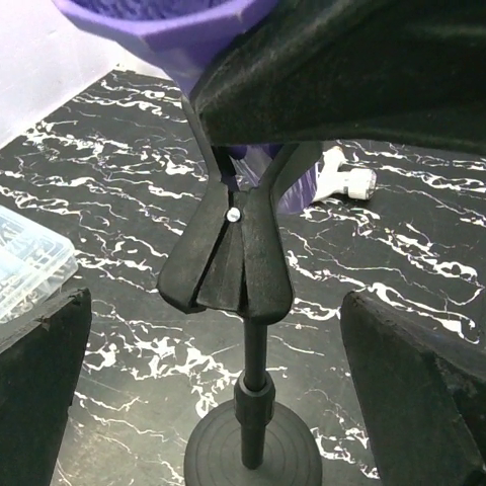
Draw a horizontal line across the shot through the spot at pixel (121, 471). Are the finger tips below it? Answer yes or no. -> no
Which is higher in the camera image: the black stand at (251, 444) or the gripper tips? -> the gripper tips
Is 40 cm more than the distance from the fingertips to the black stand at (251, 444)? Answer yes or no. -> yes
